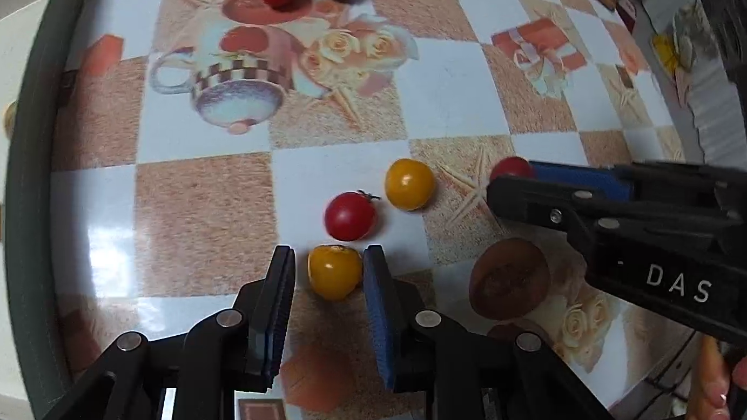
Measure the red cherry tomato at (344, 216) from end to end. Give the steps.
Actual size ≈ 2.1 cm
Endpoints: (324, 216), (376, 216)
Size in the image = 376 − 324 = 52 px
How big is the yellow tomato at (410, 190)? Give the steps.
Actual size ≈ 2.2 cm
Endpoints: (410, 158), (410, 210)
Size in the image = 210 − 158 = 52 px
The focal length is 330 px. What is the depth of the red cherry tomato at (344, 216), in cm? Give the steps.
Distance from the camera = focal length × actual size ÷ size in the image = 330 × 2.1 ÷ 52 = 13.3 cm
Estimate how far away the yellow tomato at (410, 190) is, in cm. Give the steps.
Distance from the camera = focal length × actual size ÷ size in the image = 330 × 2.2 ÷ 52 = 14.0 cm
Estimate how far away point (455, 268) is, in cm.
14.3
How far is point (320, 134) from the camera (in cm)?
15.6
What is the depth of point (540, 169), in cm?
13.7
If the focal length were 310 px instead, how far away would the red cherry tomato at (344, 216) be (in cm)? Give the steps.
Distance from the camera = focal length × actual size ÷ size in the image = 310 × 2.1 ÷ 52 = 12.5 cm
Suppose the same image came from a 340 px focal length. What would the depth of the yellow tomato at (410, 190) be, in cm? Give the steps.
Distance from the camera = focal length × actual size ÷ size in the image = 340 × 2.2 ÷ 52 = 14.4 cm
